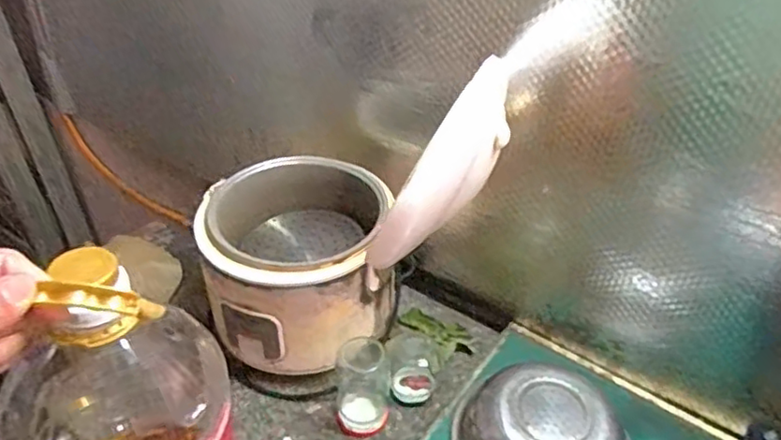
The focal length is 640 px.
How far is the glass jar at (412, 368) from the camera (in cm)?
84.1
